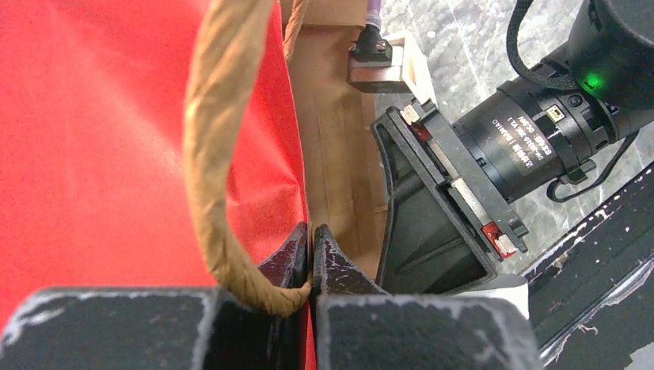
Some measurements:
Q: From this vantage point, how far off is the spot at x=50, y=222? [cm] No need to be exact. Leave out the unit.
A: 21
Q: How far does the spot at x=633, y=70 lie from the point of view of this shot? [cm] No need to be exact. Leave out the unit.
A: 12
Q: Which has more distance from the camera: the spot at x=392, y=133 or the spot at x=72, y=249?
A: spot at x=72, y=249
